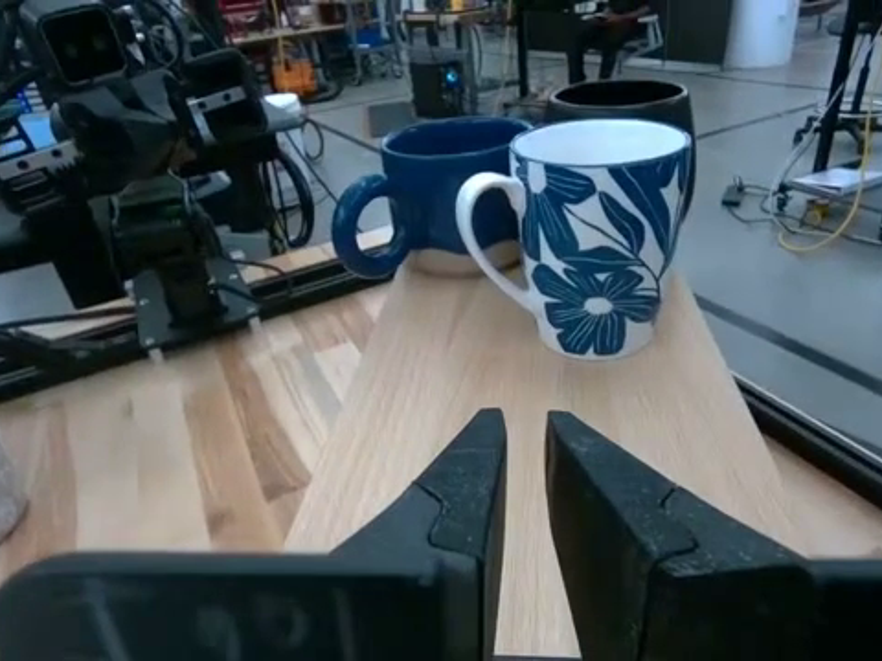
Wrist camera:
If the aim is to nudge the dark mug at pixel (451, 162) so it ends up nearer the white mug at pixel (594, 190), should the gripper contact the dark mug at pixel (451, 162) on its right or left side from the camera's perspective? left
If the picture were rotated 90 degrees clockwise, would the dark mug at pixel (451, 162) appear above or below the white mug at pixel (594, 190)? above
